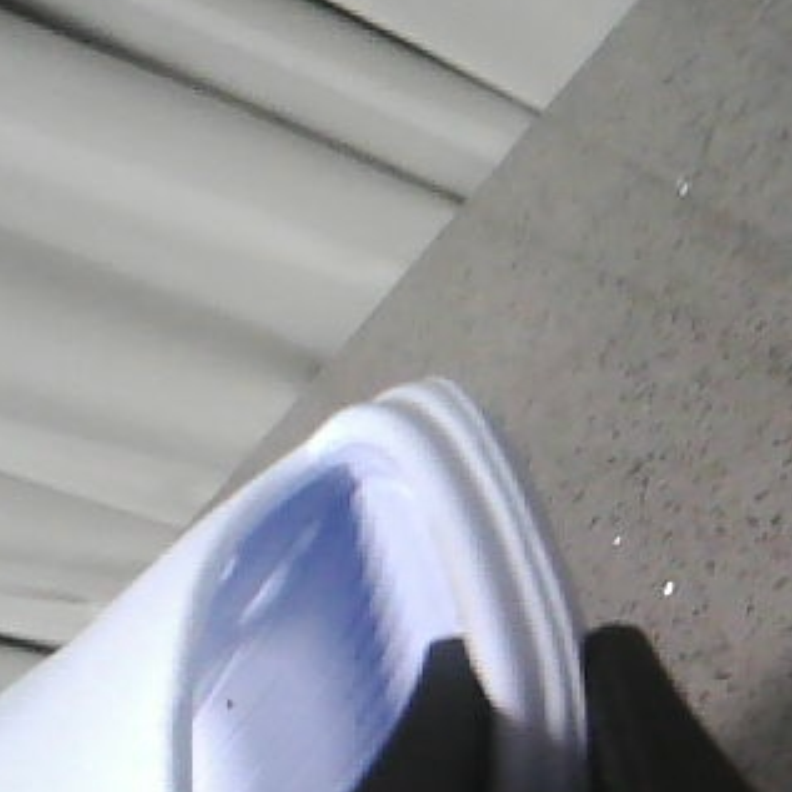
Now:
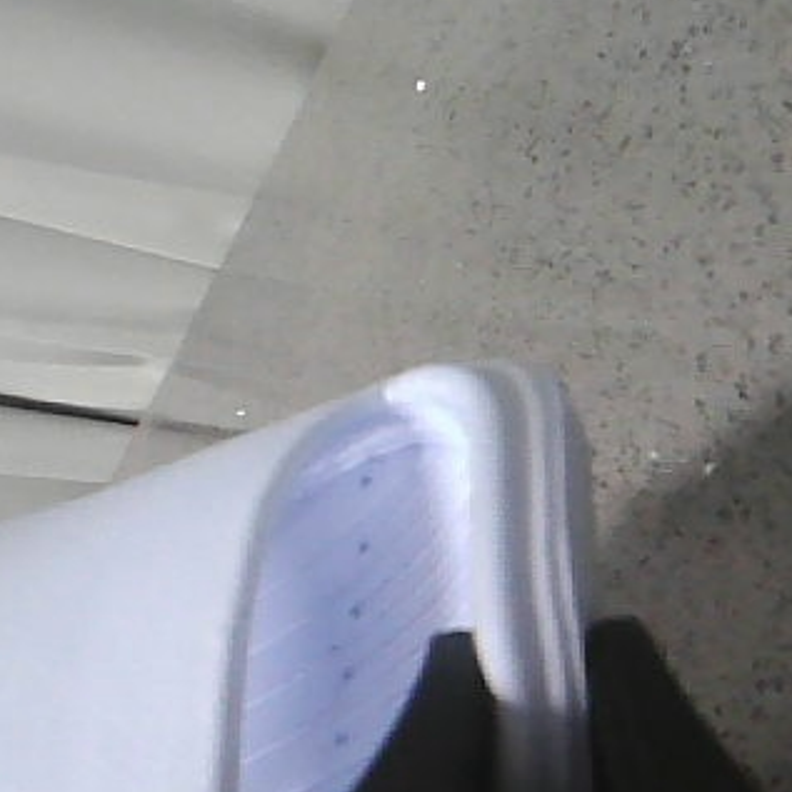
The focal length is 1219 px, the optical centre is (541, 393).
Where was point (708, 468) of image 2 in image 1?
hidden
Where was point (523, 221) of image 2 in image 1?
hidden
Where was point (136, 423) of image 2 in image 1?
hidden
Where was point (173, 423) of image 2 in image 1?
hidden
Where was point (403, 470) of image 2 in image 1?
out of view
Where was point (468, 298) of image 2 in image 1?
hidden
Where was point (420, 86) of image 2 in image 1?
hidden
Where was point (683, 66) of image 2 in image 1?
[639, 480]
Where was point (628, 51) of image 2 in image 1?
[596, 456]
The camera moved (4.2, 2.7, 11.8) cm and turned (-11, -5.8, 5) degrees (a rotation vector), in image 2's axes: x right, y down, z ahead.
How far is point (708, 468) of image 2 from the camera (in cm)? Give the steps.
Match in image 1: hidden, so can't triangulate
Depth by eye ~ 27.8 cm
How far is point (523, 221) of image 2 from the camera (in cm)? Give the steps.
Match in image 1: hidden, so can't triangulate
Depth by eye ~ 39.1 cm
